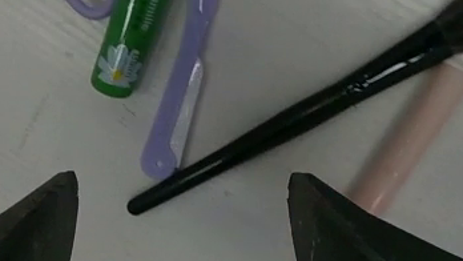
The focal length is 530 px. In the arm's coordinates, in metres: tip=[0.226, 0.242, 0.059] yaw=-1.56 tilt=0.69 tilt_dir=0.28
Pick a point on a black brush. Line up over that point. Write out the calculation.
Black brush: at (339, 103)
Spot straight below the gripper: (217, 130)
Offset right in the picture ~ 0.048 m
Offset up in the picture ~ 0.014 m
Picture right, in the arm's axes = (cos(yaw), sin(yaw)) = (cos(-1.56), sin(-1.56)) = (0.011, -1.000)
Picture up, in the arm's axes = (-sin(yaw), cos(yaw)) = (1.000, 0.011)
Move = offset right * picture right + offset up * picture up = 0.048 * (0.011, -1.000) + 0.014 * (1.000, 0.011) = (0.015, -0.048) m
Target = tip + move = (0.226, 0.242) + (0.015, -0.048) = (0.241, 0.194) m
Length of the move = sqrt(0.015**2 + (-0.048)**2) = 0.050 m
Already lined up (within 0.02 m)? 0.050 >= 0.02, so no
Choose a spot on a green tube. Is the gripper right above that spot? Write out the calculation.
Green tube: at (141, 8)
Spot straight below the gripper: (217, 130)
Offset right in the picture ~ -0.025 m
Offset up in the picture ~ 0.050 m
Picture right, in the arm's axes = (cos(yaw), sin(yaw)) = (cos(-1.56), sin(-1.56)) = (0.011, -1.000)
Picture up, in the arm's axes = (-sin(yaw), cos(yaw)) = (1.000, 0.011)
Move = offset right * picture right + offset up * picture up = -0.025 * (0.011, -1.000) + 0.050 * (1.000, 0.011) = (0.050, 0.026) m
Target = tip + move = (0.226, 0.242) + (0.050, 0.026) = (0.276, 0.268) m
Length of the move = sqrt(0.050**2 + 0.026**2) = 0.056 m
Lined up (within 0.02 m)? 0.056 >= 0.02, so no
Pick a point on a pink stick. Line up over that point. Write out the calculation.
Pink stick: at (393, 161)
Spot straight below the gripper: (217, 130)
Offset right in the picture ~ 0.070 m
Offset up in the picture ~ -0.009 m
Picture right, in the arm's axes = (cos(yaw), sin(yaw)) = (cos(-1.56), sin(-1.56)) = (0.011, -1.000)
Picture up, in the arm's axes = (-sin(yaw), cos(yaw)) = (1.000, 0.011)
Move = offset right * picture right + offset up * picture up = 0.070 * (0.011, -1.000) + (-0.009) * (1.000, 0.011) = (-0.008, -0.070) m
Target = tip + move = (0.226, 0.242) + (-0.008, -0.070) = (0.218, 0.172) m
Length of the move = sqrt((-0.008)**2 + (-0.070)**2) = 0.070 m
Already lined up (within 0.02 m)? 0.070 >= 0.02, so no
